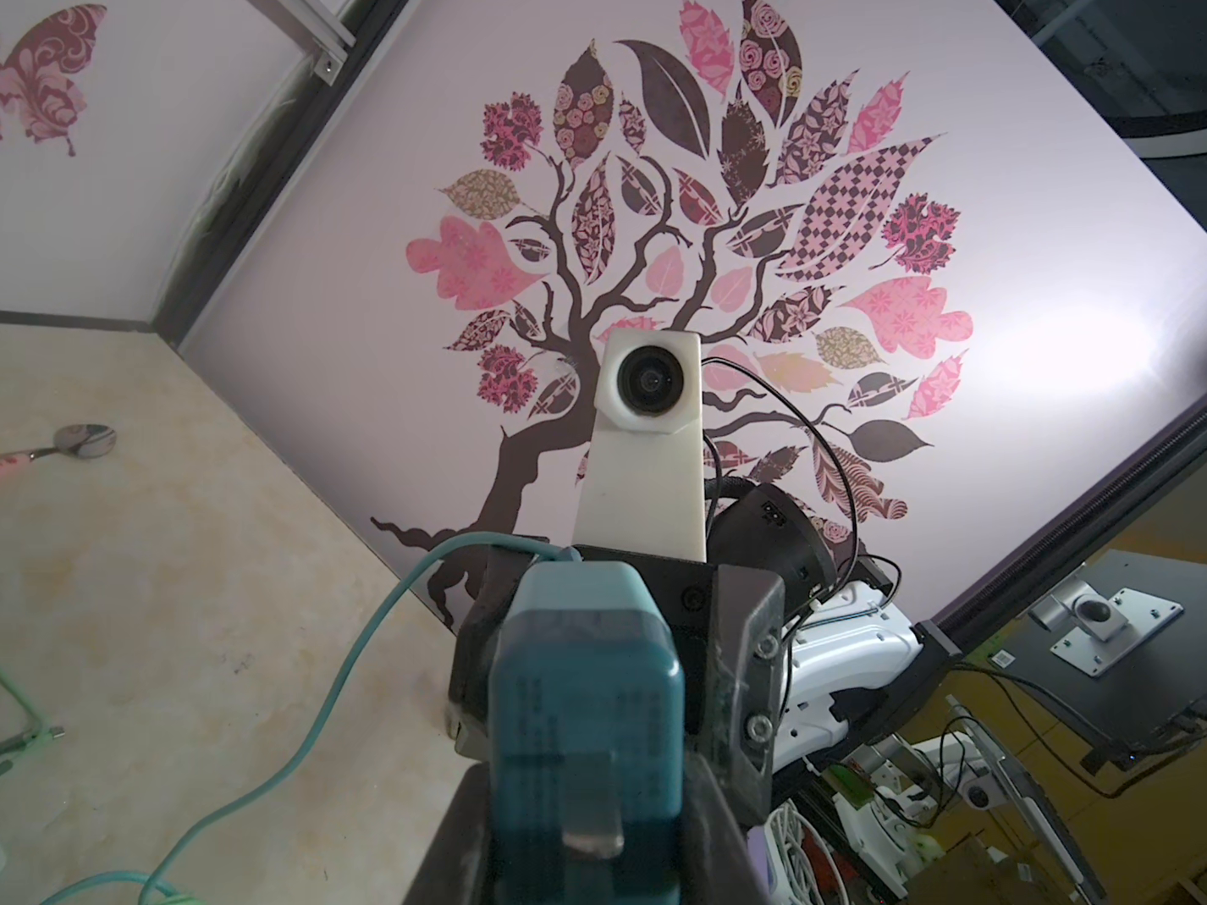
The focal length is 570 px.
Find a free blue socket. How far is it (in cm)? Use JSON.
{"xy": [609, 869], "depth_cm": 6.7}
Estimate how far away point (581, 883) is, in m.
0.066
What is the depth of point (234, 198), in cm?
76.4
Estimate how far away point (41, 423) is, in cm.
52.7
